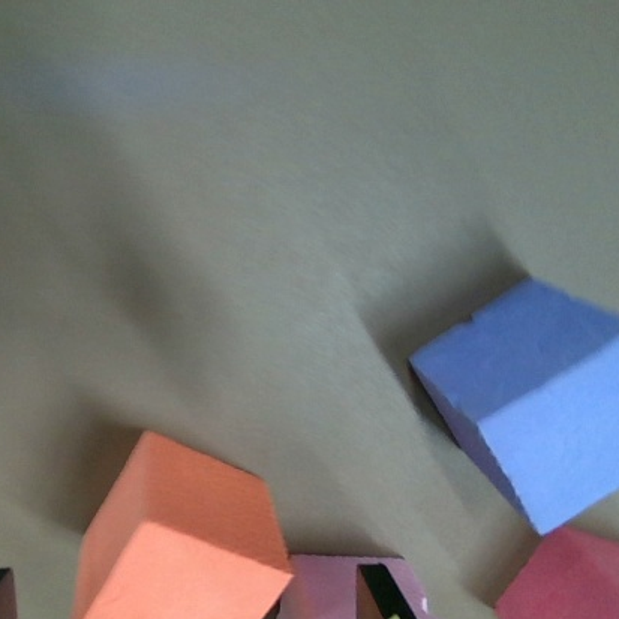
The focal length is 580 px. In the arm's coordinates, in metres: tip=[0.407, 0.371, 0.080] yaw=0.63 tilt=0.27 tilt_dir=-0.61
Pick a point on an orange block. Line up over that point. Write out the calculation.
Orange block: pixel (177, 561)
Spot straight below the gripper: (178, 430)
Error right in the picture ~ -0.003 m
Error up in the picture ~ -0.019 m
Picture right, in the arm's axes = (cos(yaw), sin(yaw)) = (cos(0.63), sin(0.63)) = (0.808, 0.589)
Picture up, in the arm's axes = (-sin(yaw), cos(yaw)) = (-0.589, 0.808)
Move = error right * picture right + error up * picture up = -0.003 * (0.808, 0.589) + (-0.019) * (-0.589, 0.808) = (0.009, -0.017) m
Goal = tip + move = (0.407, 0.371) + (0.009, -0.017) = (0.416, 0.354) m
Distance to move = sqrt(0.009**2 + (-0.017)**2) = 0.019 m
Lined up to begin with (within 0.02 m)? 0.019 < 0.02, so yes
